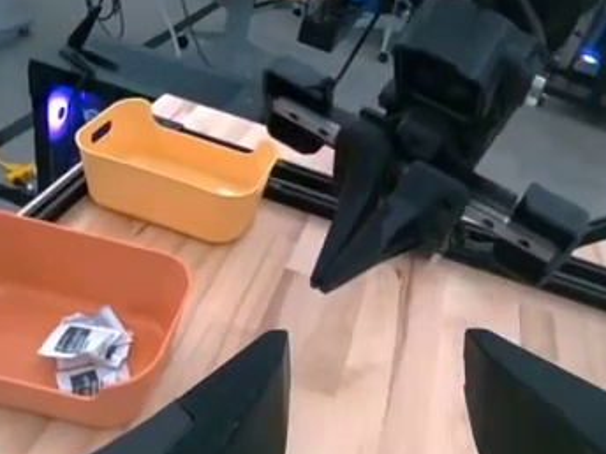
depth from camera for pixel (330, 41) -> Approximately 193.2 cm.
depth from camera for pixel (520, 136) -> Approximately 322.1 cm.
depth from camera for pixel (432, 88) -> Approximately 27.3 cm.
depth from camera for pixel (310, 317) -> Approximately 58.7 cm.
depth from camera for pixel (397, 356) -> Approximately 56.9 cm.
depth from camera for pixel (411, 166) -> Approximately 27.4 cm.
